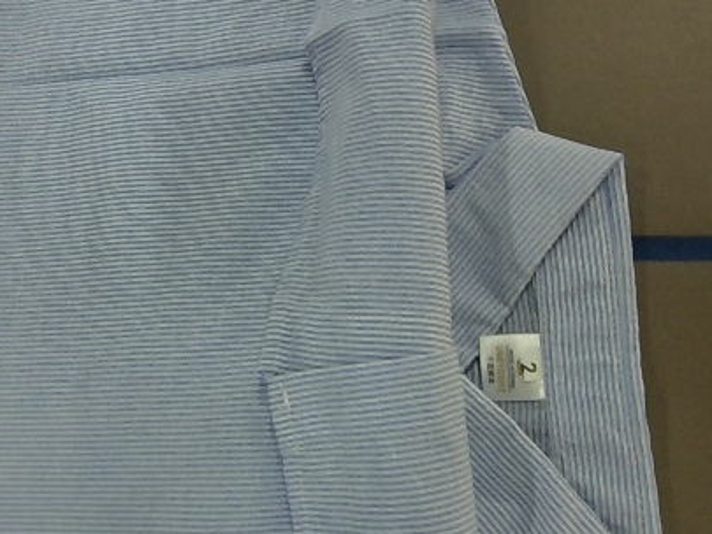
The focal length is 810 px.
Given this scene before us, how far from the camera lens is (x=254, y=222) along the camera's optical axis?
1.153ft

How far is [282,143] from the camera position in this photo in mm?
355

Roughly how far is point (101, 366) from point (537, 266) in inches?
7.56

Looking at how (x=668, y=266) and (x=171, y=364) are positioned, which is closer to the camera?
(x=668, y=266)

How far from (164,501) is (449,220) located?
16.6 cm

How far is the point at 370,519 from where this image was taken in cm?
29.9

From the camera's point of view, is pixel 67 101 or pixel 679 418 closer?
pixel 679 418

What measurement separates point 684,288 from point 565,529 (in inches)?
3.96

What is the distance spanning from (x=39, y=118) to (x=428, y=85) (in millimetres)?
195

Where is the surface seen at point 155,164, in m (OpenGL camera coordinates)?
(-0.091, 0.047, -0.367)

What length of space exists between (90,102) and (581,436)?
0.26 metres

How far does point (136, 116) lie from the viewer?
1.224 feet

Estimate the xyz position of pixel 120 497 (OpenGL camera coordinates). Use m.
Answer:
(-0.099, -0.097, -0.348)

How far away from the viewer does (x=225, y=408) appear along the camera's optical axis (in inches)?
13.41

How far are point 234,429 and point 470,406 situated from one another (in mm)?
98

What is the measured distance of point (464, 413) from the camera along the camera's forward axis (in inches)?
11.67

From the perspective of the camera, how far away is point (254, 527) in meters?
0.33

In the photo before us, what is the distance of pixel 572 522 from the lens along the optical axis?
302 millimetres

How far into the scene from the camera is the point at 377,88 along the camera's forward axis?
1.051 ft

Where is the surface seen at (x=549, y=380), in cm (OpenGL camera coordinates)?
(7.4, -4.3, -31.3)

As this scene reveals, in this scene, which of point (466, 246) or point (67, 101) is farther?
point (67, 101)

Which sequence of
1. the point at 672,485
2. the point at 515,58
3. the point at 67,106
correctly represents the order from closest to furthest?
the point at 672,485 → the point at 515,58 → the point at 67,106

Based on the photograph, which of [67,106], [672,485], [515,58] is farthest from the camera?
[67,106]
